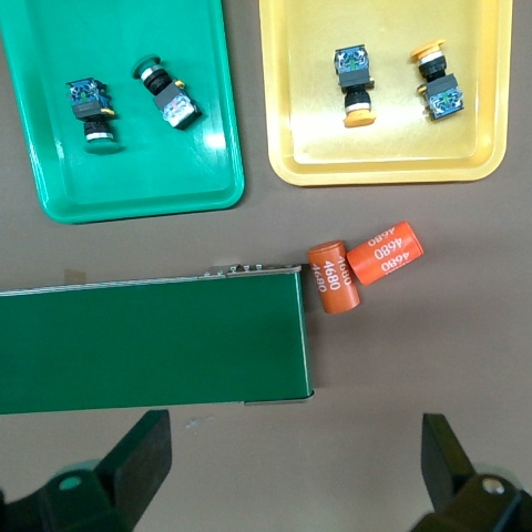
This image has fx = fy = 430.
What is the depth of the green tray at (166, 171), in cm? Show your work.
Real span ≈ 25.1 cm
Edges: (20, 116), (230, 88)
Span in the image = √((230 − 20)² + (116 − 88)²) = 212 px
Distance = focal length × real span ÷ span in the image = 430 × 25.1 ÷ 212 = 50.9 cm
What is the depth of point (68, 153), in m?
0.526
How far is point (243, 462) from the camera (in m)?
0.603
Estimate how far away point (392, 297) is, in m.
0.543
